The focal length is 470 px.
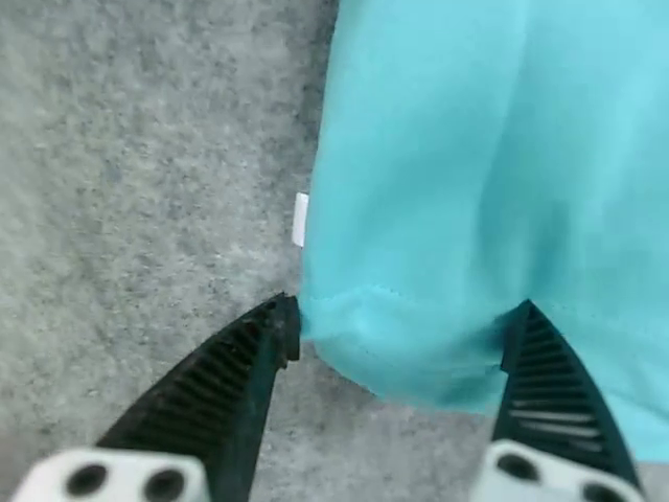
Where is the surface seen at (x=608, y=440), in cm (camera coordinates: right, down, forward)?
(4.6, 3.3, 7.9)

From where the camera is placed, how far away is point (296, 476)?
195 mm

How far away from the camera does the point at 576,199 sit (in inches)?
4.97

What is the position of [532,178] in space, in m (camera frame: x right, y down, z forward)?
(0.054, -0.017, 0.127)

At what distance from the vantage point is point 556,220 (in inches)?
5.09

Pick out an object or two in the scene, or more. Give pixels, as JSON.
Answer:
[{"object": "small white tag", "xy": [301, 219]}]

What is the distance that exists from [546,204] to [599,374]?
5.5cm

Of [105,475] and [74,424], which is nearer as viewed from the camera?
[105,475]

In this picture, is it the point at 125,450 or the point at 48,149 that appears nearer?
the point at 125,450

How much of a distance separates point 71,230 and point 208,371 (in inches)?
2.89

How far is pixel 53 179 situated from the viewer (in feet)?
0.437

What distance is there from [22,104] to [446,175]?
0.367 feet

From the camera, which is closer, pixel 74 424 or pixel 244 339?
pixel 244 339

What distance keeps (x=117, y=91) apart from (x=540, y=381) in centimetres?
12.0

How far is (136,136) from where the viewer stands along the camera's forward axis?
128mm

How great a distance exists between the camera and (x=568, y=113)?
119 millimetres

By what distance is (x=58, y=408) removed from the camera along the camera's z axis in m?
0.176

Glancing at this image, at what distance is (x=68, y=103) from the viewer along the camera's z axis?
12.3 centimetres
